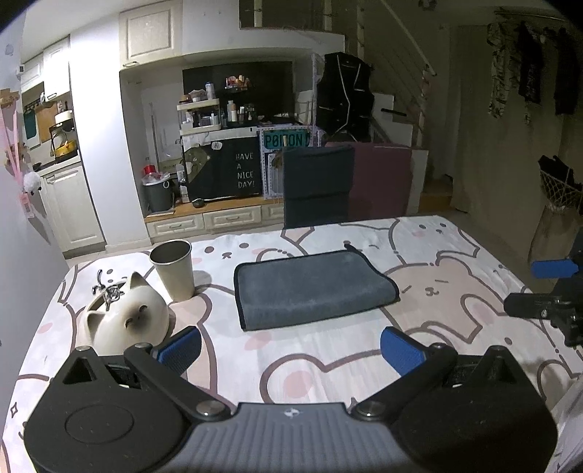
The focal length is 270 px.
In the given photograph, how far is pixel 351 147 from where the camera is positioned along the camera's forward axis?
1268mm

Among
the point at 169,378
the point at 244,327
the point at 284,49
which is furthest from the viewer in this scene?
the point at 284,49

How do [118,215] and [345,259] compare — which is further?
[118,215]

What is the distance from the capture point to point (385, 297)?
1.608ft

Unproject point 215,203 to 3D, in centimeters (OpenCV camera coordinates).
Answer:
(-62.8, -52.2, 218.5)

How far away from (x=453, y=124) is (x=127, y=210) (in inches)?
136.88

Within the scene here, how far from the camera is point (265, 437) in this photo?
0.164 ft

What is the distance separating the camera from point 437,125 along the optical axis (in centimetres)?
248.4

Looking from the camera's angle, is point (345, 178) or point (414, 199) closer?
point (345, 178)

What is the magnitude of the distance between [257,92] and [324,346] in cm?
231.7

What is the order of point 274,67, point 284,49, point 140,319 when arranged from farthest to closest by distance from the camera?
point 274,67
point 284,49
point 140,319

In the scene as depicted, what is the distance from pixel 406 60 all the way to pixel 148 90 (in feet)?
7.44

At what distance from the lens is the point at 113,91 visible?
4.449 feet

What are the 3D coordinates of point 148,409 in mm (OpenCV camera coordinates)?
(-35, 36, 54)

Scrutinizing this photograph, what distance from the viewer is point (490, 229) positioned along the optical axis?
2.33 meters

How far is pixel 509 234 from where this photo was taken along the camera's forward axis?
2082 mm

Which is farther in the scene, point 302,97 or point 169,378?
point 302,97

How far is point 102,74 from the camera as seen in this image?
123.5cm

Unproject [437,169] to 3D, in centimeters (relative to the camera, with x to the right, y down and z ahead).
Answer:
(182.3, -120.1, 287.0)

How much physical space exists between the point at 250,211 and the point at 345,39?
1643 millimetres

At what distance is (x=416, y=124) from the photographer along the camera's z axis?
2.06m

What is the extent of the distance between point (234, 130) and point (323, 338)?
1.92 metres

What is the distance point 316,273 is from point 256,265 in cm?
13.3
